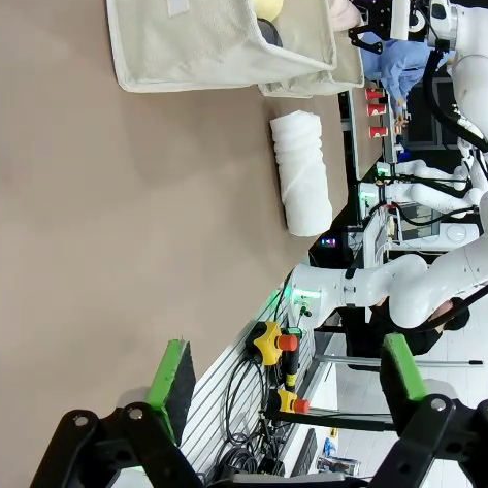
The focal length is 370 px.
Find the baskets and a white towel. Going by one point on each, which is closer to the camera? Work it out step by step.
Baskets: pixel (210, 50), depth: about 25.9 cm
White towel: pixel (300, 176), depth: about 59.6 cm
Compare the depths: 25.9 < 59.6
Closer to the camera: baskets
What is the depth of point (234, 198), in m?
0.49
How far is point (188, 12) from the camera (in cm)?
24.4
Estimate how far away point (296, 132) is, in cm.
57.0
